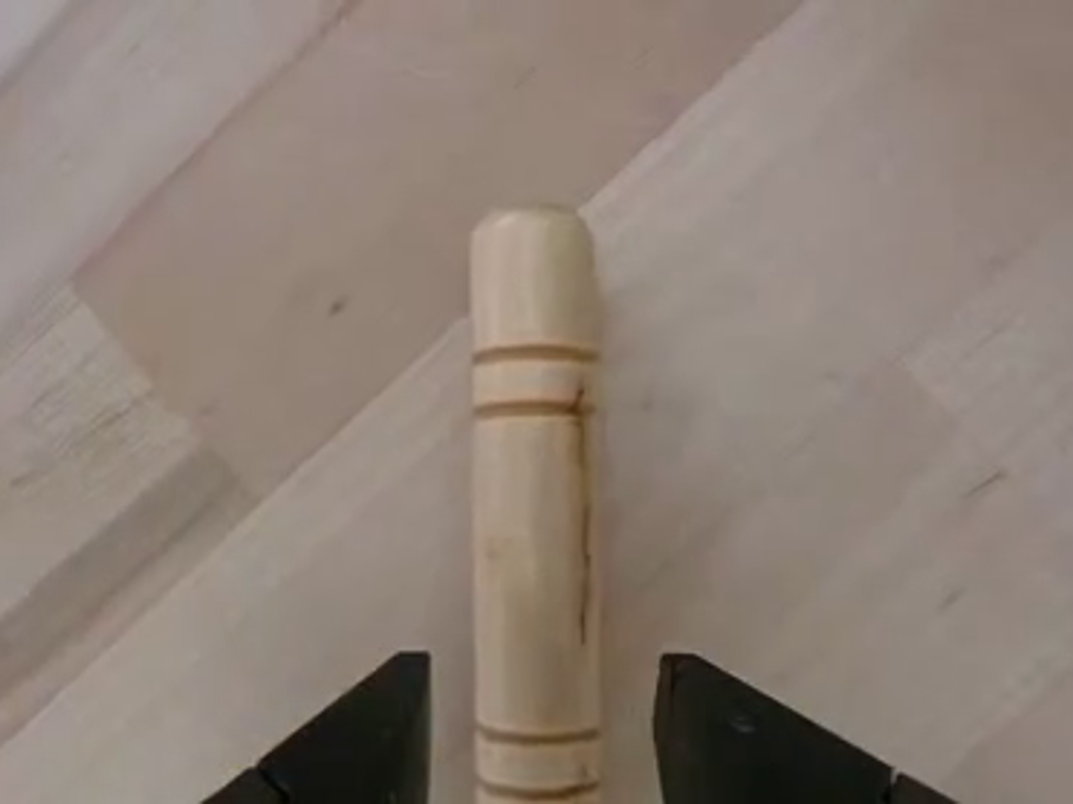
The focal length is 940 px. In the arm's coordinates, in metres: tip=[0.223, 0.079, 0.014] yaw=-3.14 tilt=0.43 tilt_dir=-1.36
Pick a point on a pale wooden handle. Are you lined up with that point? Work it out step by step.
Pale wooden handle: at (533, 522)
Where the gripper would land: (541, 683)
Gap right in the picture ≈ -0.001 m
Gap up in the picture ≈ 0.021 m
Picture right, in the arm's axes = (cos(yaw), sin(yaw)) = (cos(-3.14), sin(-3.14)) = (-1.000, -0.002)
Picture up, in the arm's axes = (-sin(yaw), cos(yaw)) = (0.002, -1.000)
Move = gap right × picture right + gap up × picture up = -0.001 × (-1.000, -0.002) + 0.021 × (0.002, -1.000) = (0.001, -0.021) m
Goal = tip + move = (0.223, 0.079) + (0.001, -0.021) = (0.224, 0.058) m
Length of the move = √(0.001² + (-0.021)²) = 0.021 m
Lined up (within 0.02 m)? 0.021 ≥ 0.02, so no
